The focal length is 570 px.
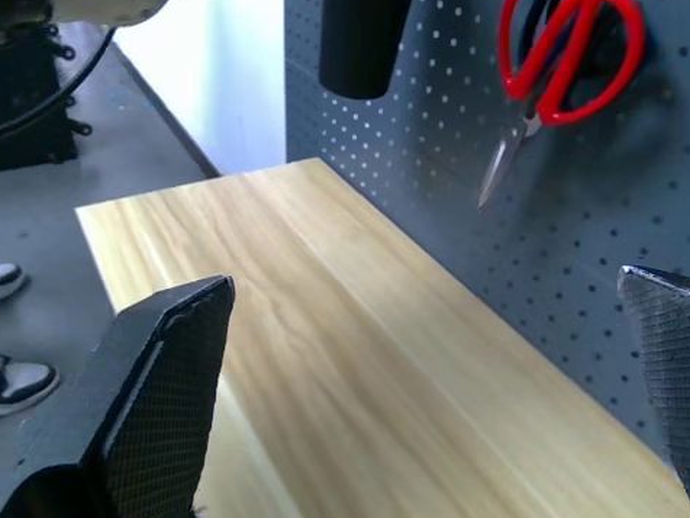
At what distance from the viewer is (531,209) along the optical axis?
1.405ft

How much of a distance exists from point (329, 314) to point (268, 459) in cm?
15.0

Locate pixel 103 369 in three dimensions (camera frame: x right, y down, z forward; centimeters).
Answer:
(-2.9, 1.3, 6.9)

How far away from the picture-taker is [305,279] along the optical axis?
54.2cm

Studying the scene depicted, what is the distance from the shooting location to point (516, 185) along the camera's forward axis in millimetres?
432

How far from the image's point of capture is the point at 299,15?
68.6cm

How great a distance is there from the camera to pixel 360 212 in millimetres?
636

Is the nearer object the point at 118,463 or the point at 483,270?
the point at 118,463

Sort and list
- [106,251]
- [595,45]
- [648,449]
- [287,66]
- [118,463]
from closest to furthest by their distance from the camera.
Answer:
[118,463] < [595,45] < [648,449] < [106,251] < [287,66]

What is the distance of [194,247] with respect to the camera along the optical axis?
22.97 inches

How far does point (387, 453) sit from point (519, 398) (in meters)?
0.11

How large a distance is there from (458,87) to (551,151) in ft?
0.35

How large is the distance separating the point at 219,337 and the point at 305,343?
38.2 cm

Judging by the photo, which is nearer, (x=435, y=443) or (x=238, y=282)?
(x=435, y=443)

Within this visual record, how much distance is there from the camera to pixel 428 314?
50.2cm

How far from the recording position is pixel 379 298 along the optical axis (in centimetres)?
52.0

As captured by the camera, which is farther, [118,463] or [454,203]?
[454,203]

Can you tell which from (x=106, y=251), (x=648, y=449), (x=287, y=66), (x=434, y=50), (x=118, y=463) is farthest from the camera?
(x=287, y=66)

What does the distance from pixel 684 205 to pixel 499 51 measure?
0.482ft

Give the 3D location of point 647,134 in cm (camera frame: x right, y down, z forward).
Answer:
(17.4, -7.2, 31.8)

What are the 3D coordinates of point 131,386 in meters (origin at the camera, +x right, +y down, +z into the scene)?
(-0.025, 0.015, 0.068)

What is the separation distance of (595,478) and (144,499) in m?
0.38

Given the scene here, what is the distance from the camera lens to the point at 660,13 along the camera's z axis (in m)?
0.29
